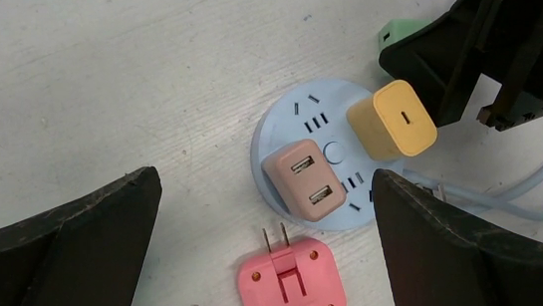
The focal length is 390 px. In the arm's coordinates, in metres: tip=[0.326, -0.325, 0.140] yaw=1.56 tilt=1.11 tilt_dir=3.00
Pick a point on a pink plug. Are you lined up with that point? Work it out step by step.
Pink plug: at (291, 289)
Spot straight below the gripper: (228, 194)
Error right in the image: about 0.040 m
Error up in the image: about -0.060 m
Image right, in the arm's axes = (cos(yaw), sin(yaw)) = (cos(1.56), sin(1.56)) = (0.011, 1.000)
Image up, in the arm's axes = (-sin(yaw), cos(yaw)) = (-1.000, 0.011)
Move = error right * image right + error up * image up = 0.040 * (0.011, 1.000) + (-0.060) * (-1.000, 0.011) = (0.060, 0.039) m
Goal = tip + move = (0.326, -0.325) + (0.060, 0.039) = (0.386, -0.286) m
Distance to move = sqrt(0.060^2 + 0.039^2) = 0.072 m
Lined up (within 0.02 m)? 0.072 >= 0.02, so no
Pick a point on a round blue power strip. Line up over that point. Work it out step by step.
Round blue power strip: at (311, 111)
Spot straight below the gripper: (228, 194)
Error right in the image: about 0.048 m
Error up in the image: about 0.053 m
Image right, in the arm's axes = (cos(yaw), sin(yaw)) = (cos(1.56), sin(1.56)) = (0.011, 1.000)
Image up, in the arm's axes = (-sin(yaw), cos(yaw)) = (-1.000, 0.011)
Move = error right * image right + error up * image up = 0.048 * (0.011, 1.000) + 0.053 * (-1.000, 0.011) = (-0.052, 0.049) m
Goal = tip + move = (0.326, -0.325) + (-0.052, 0.049) = (0.274, -0.276) m
Distance to move = sqrt((-0.052)^2 + 0.049^2) = 0.071 m
Lined up already (within 0.02 m)? 0.071 >= 0.02, so no
